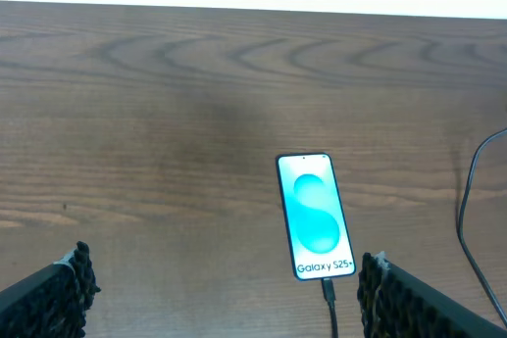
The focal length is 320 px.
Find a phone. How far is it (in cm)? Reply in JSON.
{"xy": [322, 256], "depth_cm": 37.8}
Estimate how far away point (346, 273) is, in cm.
37.4
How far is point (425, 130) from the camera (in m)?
0.48
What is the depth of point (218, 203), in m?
0.40
